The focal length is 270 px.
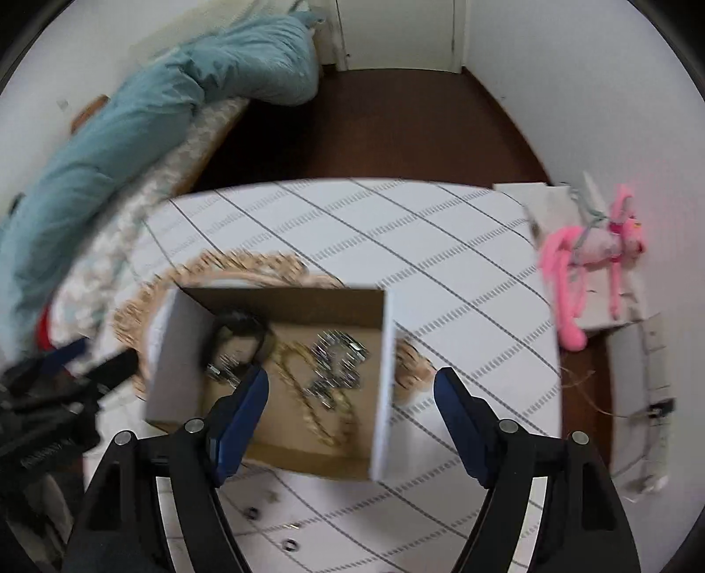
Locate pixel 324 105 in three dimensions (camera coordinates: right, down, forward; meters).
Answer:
(-0.145, -1.087, 1.237)

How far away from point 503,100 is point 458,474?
1.608m

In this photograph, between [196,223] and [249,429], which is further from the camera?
[196,223]

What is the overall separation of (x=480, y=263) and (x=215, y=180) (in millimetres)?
1204

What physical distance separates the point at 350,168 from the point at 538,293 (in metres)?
0.919

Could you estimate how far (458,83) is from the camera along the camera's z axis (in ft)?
4.299

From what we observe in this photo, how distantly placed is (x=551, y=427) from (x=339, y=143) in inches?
47.71

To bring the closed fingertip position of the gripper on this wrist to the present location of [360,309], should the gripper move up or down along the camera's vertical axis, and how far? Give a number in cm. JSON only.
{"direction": "up", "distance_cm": 2.9}

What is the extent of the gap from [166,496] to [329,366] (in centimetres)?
23.7

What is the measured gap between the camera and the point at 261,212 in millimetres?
310

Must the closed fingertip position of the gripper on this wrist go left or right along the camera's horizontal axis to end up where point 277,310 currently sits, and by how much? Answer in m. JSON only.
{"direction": "left", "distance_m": 0.061}

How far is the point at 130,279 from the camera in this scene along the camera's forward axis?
0.298m

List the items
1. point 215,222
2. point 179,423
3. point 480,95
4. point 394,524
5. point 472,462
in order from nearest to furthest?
point 472,462
point 394,524
point 179,423
point 215,222
point 480,95

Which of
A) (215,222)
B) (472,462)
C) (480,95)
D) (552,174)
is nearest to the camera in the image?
(472,462)

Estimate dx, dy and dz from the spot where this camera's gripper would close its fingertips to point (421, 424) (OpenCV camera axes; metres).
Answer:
(0.056, 0.064, 0.069)

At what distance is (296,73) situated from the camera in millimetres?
736

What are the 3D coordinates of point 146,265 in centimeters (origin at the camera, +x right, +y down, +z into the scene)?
(-29.1, -4.9, 30.4)

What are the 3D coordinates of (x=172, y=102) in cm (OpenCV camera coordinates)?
(-35.4, -39.1, 34.4)

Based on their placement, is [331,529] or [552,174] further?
[552,174]

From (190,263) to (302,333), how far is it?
0.181 m

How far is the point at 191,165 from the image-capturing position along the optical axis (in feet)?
1.501

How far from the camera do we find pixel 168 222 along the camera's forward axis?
33.3 centimetres

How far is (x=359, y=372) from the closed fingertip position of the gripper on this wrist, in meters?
0.093

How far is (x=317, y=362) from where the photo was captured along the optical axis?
22.5 centimetres

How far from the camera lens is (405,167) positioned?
0.951 m

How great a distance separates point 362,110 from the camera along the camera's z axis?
1.172 metres

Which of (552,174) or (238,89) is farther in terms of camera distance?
(552,174)
